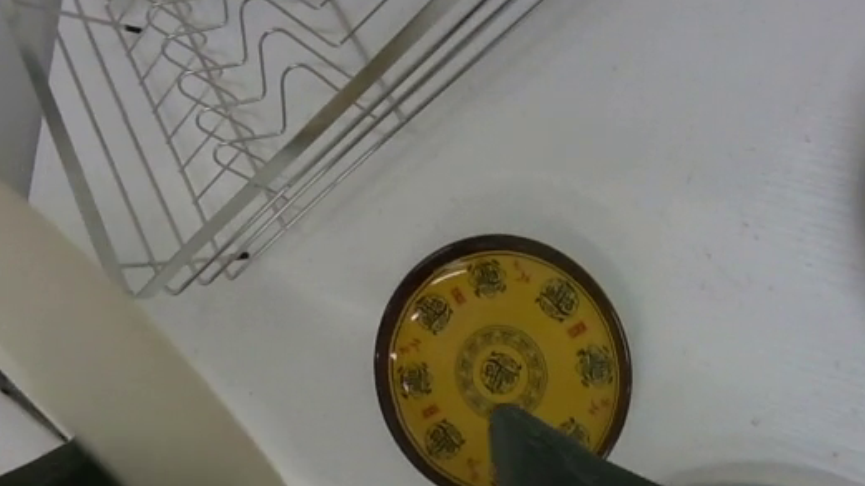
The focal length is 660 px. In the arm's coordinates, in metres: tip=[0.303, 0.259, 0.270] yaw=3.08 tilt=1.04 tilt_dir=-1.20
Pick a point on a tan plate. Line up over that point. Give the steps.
Tan plate: pixel (497, 320)
Where the gripper would land: (598, 379)
Error right in the picture ≈ -0.056 m
Error up in the picture ≈ 0.033 m
Picture right, in the arm's axes = (cos(yaw), sin(yaw)) = (cos(3.08), sin(3.08)) = (-0.998, 0.062)
Picture up, in the arm's axes = (-sin(yaw), cos(yaw)) = (-0.062, -0.998)
Move = error right × picture right + error up × picture up = -0.056 × (-0.998, 0.062) + 0.033 × (-0.062, -0.998) = (0.054, -0.036) m
New position = tip + move = (0.303, 0.259) + (0.054, -0.036) = (0.357, 0.223) m
Distance to move = √(0.054² + (-0.036)²) = 0.065 m
Lined up already (within 0.02 m)? 0.065 ≥ 0.02, so no
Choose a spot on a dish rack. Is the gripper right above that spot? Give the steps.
Dish rack: pixel (253, 63)
Where the gripper would land: (598, 379)
Error right in the picture ≈ -0.234 m
Error up in the picture ≈ 0.225 m
Picture right, in the arm's axes = (cos(yaw), sin(yaw)) = (cos(3.08), sin(3.08)) = (-0.998, 0.062)
Picture up, in the arm's axes = (-sin(yaw), cos(yaw)) = (-0.062, -0.998)
Move = error right × picture right + error up × picture up = -0.234 × (-0.998, 0.062) + 0.225 × (-0.062, -0.998) = (0.220, -0.239) m
New position = tip + move = (0.303, 0.259) + (0.220, -0.239) = (0.523, 0.020) m
Distance to move = √(0.220² + (-0.239)²) = 0.325 m
Lined up (within 0.02 m)? 0.325 ≥ 0.02, so no
